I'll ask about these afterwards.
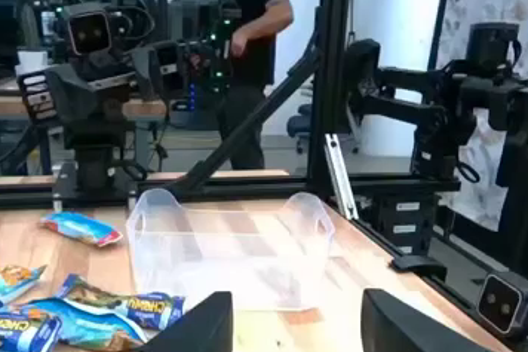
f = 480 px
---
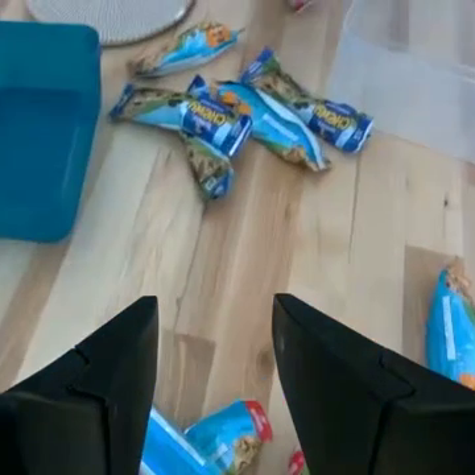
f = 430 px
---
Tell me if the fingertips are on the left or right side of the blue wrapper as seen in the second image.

Left.

